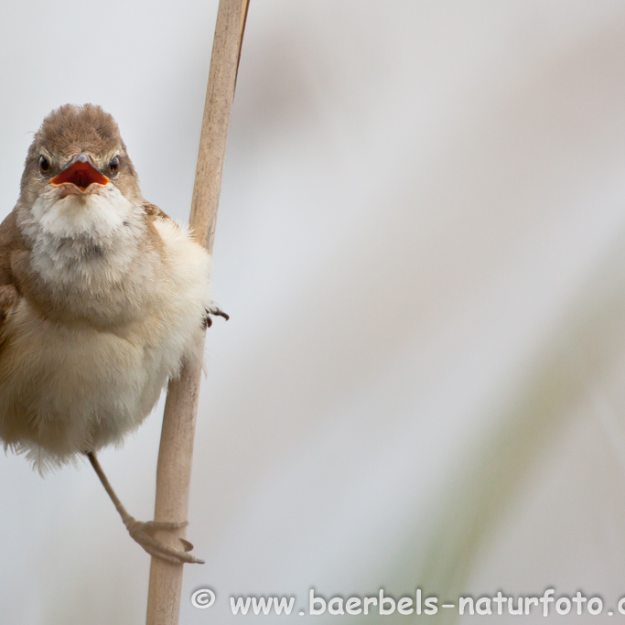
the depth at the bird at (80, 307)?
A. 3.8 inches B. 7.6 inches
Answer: B
